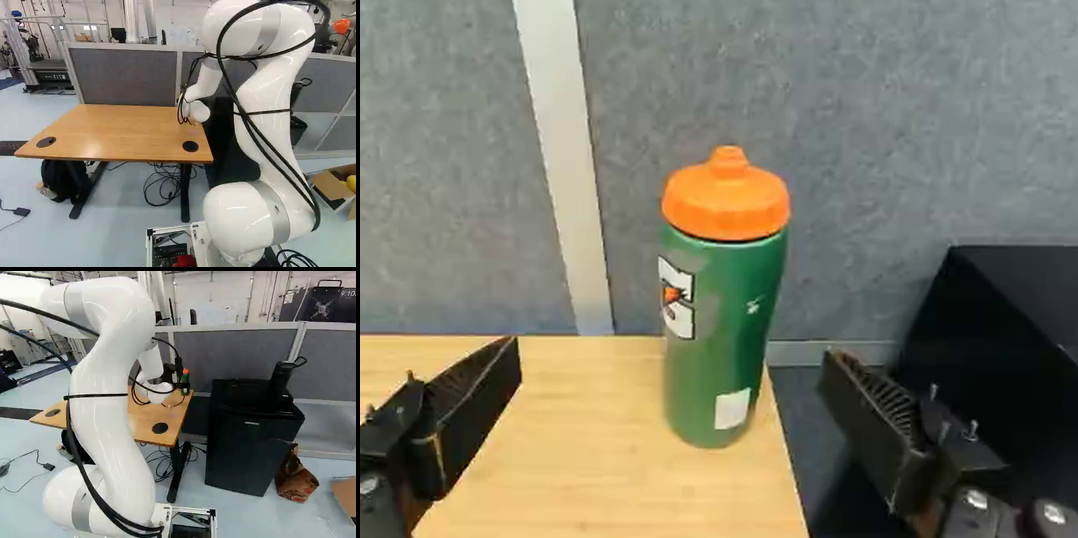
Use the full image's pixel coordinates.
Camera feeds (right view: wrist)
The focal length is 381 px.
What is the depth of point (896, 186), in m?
0.338
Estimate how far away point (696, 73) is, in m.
0.288
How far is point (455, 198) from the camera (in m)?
0.341
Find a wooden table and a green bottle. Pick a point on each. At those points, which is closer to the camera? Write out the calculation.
Wooden table: pixel (573, 535), depth ≈ 24.8 cm
Green bottle: pixel (720, 327), depth ≈ 22.1 cm
Depths: 22.1 < 24.8
Answer: green bottle
